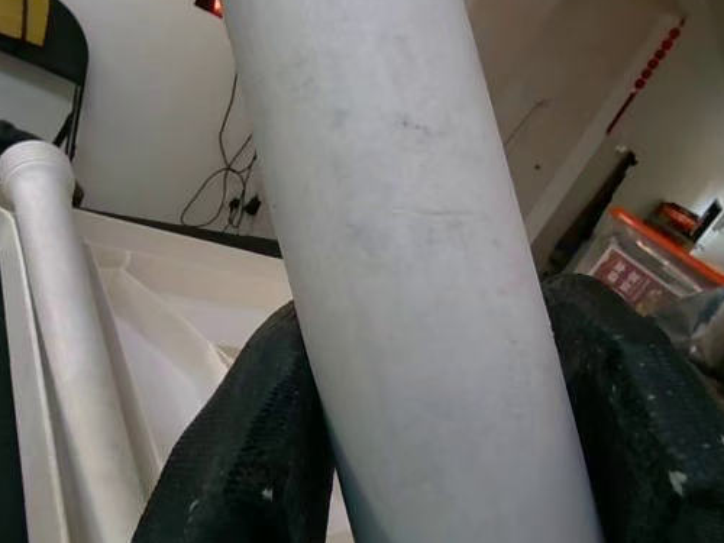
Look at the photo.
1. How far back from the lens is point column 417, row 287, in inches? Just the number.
2.5
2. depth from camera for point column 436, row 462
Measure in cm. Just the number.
6.4
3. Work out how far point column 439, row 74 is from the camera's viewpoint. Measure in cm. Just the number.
6.5
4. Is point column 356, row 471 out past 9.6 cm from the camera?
no
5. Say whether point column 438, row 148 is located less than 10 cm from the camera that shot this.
yes
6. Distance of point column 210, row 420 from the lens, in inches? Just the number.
2.7
